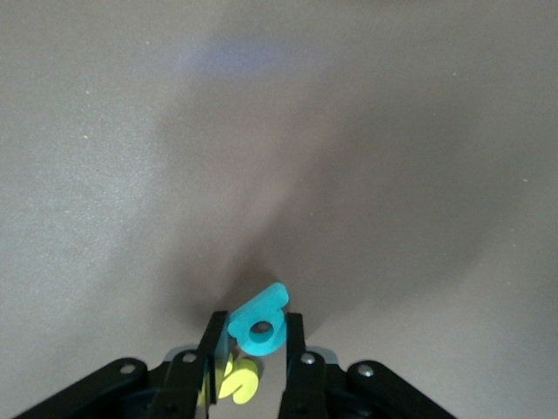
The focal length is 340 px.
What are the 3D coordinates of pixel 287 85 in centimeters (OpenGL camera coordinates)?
(0.3, 5.2, -14.1)

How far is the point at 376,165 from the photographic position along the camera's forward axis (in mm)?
153

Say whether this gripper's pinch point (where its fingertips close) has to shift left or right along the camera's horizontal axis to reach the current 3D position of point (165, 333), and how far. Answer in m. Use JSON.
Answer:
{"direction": "left", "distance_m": 0.043}

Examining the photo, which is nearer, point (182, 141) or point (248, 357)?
point (182, 141)

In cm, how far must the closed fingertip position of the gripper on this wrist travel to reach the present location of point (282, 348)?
1.4

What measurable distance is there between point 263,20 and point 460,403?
22.0 centimetres

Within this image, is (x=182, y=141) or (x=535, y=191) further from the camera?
(x=535, y=191)

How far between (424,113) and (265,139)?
72 mm

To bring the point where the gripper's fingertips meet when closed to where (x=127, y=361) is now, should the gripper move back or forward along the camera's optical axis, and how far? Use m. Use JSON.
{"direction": "back", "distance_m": 0.051}

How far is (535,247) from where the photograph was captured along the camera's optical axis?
17.2 cm

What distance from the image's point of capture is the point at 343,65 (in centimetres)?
14.2

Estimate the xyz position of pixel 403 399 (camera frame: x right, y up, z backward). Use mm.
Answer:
(35, -54, -96)

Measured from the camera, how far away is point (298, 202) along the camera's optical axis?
0.152 metres

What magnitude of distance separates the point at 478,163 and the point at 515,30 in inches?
2.34

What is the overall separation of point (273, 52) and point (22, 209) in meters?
0.122

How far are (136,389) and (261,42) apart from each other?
13.4 cm

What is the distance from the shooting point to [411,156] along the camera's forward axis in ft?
0.505

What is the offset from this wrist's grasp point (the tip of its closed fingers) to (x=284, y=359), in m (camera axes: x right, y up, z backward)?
(0.013, -0.014, -0.004)

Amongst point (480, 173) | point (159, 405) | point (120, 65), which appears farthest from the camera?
point (480, 173)

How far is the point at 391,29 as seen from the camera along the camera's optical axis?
0.465 ft

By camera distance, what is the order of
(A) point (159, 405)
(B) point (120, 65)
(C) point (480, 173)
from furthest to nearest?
(C) point (480, 173) → (B) point (120, 65) → (A) point (159, 405)

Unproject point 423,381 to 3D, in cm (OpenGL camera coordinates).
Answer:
(7.7, -9.2, -18.0)

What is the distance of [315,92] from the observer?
0.143 meters

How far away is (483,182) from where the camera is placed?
16.1 centimetres

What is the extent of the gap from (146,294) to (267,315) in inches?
2.18

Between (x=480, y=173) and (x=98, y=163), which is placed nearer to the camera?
(x=98, y=163)

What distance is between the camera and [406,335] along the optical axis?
17.3 centimetres
